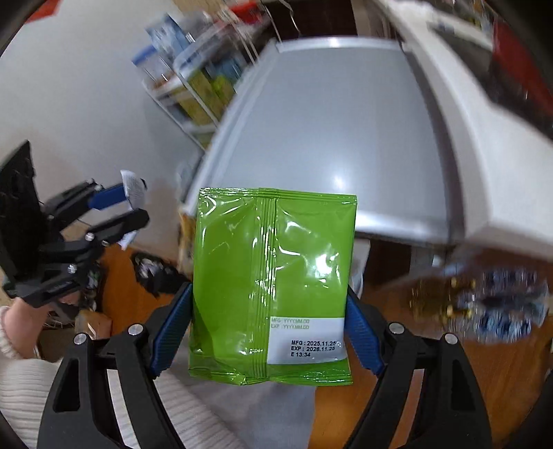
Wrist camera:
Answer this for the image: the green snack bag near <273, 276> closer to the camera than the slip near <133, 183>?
yes

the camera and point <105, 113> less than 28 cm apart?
no

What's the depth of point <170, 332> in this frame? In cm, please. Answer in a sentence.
Point <170, 332> sits 7.7 cm from the camera.

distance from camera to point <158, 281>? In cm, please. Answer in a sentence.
The depth of point <158, 281> is 85.8 cm.

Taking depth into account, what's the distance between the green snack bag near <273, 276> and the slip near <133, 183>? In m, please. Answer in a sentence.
The slip near <133, 183> lies at a distance from the green snack bag near <273, 276> of about 0.125 m.

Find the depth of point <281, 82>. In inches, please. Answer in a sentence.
Point <281, 82> appears at a camera distance of 14.9 in.

